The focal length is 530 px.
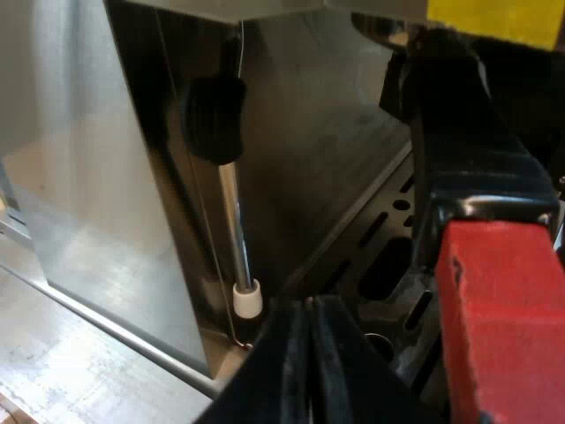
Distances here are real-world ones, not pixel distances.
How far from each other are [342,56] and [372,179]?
109mm

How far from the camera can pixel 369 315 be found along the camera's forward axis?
0.882 feet

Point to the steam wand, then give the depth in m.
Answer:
(236, 230), 0.211 m

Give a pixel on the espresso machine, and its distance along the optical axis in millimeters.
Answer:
(98, 177), 211 millimeters

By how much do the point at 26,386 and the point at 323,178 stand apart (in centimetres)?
17.4

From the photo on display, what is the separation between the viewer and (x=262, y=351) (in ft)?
0.307

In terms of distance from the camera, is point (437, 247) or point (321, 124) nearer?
point (437, 247)

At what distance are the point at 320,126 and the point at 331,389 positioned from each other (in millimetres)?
193

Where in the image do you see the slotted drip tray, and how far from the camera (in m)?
(389, 222), 0.325 m

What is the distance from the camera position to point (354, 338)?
9.8 cm

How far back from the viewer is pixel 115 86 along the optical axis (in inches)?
6.73

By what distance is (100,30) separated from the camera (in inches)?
6.30

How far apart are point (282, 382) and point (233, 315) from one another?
0.165 metres

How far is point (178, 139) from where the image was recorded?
7.21 inches

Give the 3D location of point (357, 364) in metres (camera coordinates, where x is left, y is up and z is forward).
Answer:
(-0.011, -0.023, 0.088)

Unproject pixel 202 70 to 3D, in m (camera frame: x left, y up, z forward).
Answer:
(0.029, 0.051, 0.177)

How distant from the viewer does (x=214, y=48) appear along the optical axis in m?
0.178

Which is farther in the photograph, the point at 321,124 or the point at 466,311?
the point at 321,124

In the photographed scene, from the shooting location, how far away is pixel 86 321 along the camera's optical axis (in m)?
0.277

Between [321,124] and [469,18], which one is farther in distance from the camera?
[321,124]
